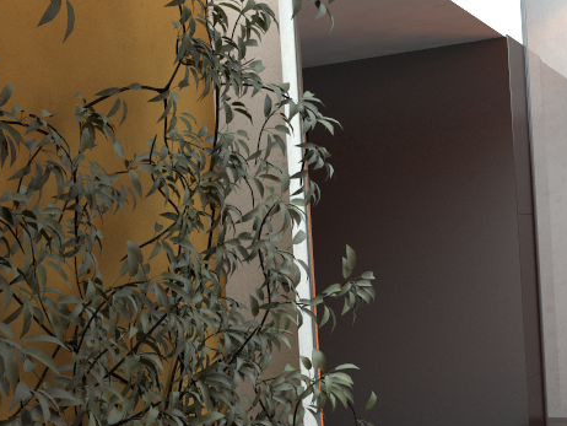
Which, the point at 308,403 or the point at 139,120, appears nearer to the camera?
the point at 139,120

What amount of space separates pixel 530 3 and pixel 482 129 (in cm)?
94

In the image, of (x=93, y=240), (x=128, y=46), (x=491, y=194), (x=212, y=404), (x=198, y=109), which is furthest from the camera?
(x=491, y=194)

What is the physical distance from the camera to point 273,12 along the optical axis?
3.26 metres

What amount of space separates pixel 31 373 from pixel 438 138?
4357 millimetres

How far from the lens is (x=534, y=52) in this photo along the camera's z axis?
6.86 meters

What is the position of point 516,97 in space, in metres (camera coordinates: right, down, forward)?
(1.35, -0.67, 6.58)

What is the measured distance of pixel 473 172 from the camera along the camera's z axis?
651cm

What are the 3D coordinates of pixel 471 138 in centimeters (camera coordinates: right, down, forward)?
(109, -43, 652)

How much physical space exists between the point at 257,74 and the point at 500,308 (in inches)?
141

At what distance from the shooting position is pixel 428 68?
663 cm

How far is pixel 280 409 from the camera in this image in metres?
3.49

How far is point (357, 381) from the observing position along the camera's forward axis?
6.77 m

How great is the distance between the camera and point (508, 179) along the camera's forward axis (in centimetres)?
643

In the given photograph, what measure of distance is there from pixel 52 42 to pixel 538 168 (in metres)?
4.57

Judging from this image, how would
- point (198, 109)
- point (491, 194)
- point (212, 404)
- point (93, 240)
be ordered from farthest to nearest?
point (491, 194) > point (198, 109) > point (212, 404) > point (93, 240)

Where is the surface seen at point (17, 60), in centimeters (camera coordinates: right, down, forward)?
(-65, -37, 266)

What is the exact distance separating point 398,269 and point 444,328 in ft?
1.48

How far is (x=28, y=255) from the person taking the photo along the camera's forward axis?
86.9 inches

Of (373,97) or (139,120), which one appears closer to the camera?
(139,120)

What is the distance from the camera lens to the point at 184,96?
135 inches

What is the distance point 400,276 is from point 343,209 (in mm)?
556

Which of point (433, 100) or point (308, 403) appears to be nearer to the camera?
point (308, 403)
